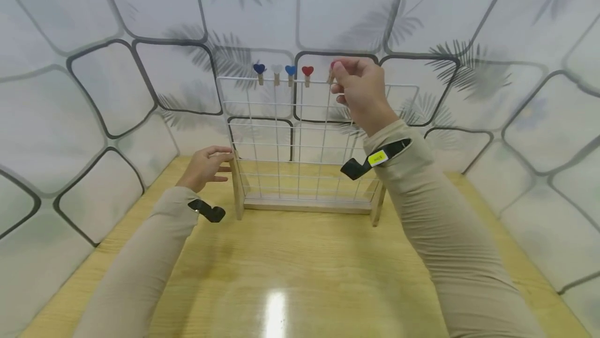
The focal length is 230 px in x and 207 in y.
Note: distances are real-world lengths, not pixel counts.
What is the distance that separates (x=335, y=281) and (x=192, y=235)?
34.7cm

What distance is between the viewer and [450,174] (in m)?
0.77

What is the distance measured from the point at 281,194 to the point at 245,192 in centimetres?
10.0

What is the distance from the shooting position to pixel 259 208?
60.4 cm

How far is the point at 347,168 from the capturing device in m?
0.30

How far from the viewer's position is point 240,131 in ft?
2.24

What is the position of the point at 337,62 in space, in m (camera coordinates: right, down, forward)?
(0.058, -0.176, 0.336)

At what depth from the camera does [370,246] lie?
52.9 centimetres

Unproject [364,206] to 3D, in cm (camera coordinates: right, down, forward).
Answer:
(17.5, 11.2, 60.0)

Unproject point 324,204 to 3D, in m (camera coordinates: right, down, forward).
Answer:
(0.066, 0.106, 0.600)

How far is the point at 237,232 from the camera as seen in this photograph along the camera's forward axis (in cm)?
55.0

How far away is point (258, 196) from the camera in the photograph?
602 millimetres

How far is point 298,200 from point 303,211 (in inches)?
1.38

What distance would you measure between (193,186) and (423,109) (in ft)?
1.95

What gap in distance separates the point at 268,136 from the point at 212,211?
34.6cm

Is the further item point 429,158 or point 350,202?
point 350,202

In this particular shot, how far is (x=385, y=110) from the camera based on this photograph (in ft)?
1.00

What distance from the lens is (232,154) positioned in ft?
1.61

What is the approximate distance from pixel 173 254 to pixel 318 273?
28.4 cm
